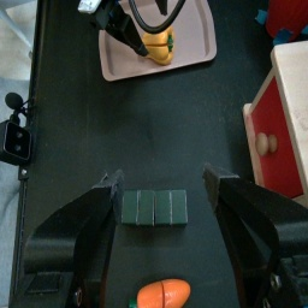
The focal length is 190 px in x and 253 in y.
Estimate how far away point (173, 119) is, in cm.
32.8
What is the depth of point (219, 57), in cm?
36.0
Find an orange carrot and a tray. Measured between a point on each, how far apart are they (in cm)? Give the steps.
Orange carrot: pixel (163, 294), depth ≈ 22.7 cm
Tray: pixel (120, 63), depth ≈ 36.9 cm
Difference in the image plane ≈ 27.1 cm
Depth difference = 36.9 - 22.7 = 14.2 cm
Straight-line distance = √(difference in the image plane² + depth difference²) = √(27.1² + 14.2²) = 30.6 cm
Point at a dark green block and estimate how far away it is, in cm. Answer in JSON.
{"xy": [156, 207], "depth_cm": 25.2}
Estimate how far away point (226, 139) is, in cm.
31.2
